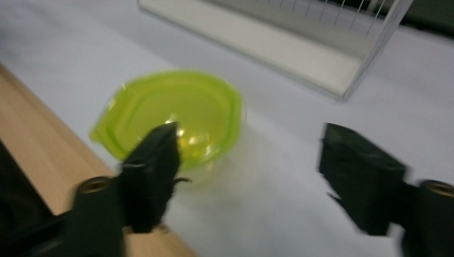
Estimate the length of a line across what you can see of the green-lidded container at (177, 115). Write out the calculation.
Physical size: about 10.0 cm
Opposite edges: (107, 106), (239, 129)
Apparent size = sqrt((239 - 107)^2 + (129 - 106)^2) = 134 px
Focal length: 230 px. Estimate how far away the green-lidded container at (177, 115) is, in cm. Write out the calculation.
Depth = focal length * physical size / apparent size = 230 * 10.0 / 134 = 17.2 cm
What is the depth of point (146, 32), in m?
0.38
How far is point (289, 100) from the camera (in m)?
0.28
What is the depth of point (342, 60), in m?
0.32
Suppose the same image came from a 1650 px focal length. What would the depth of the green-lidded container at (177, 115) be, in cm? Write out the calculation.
Depth = focal length * physical size / apparent size = 1650 * 10.0 / 134 = 123.1 cm
